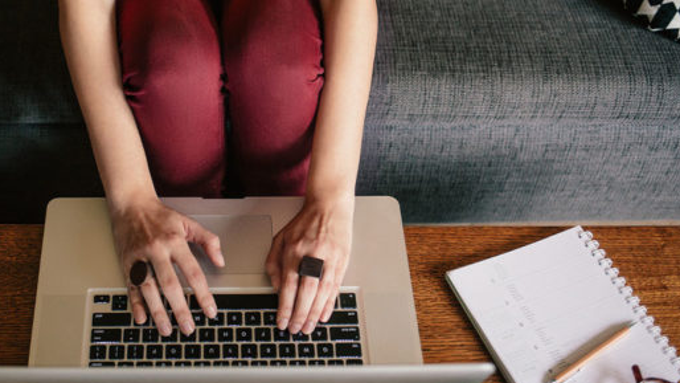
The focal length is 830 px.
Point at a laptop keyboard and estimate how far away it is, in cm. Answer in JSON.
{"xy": [221, 337], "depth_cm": 76.4}
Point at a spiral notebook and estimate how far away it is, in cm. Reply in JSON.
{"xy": [565, 328], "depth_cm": 78.1}
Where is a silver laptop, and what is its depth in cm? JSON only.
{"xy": [230, 345], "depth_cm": 75.8}
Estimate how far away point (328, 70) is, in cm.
94.1
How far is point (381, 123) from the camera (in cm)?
110.3
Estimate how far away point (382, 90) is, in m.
1.08
